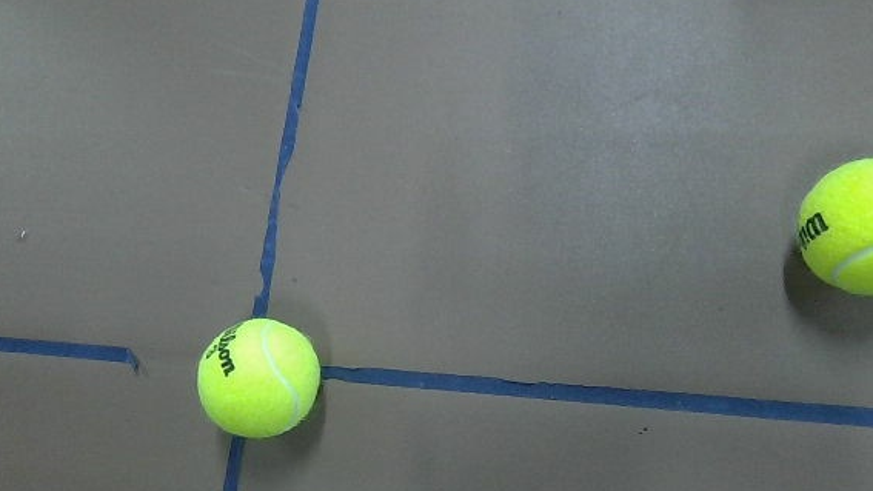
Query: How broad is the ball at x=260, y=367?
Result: 66 mm.
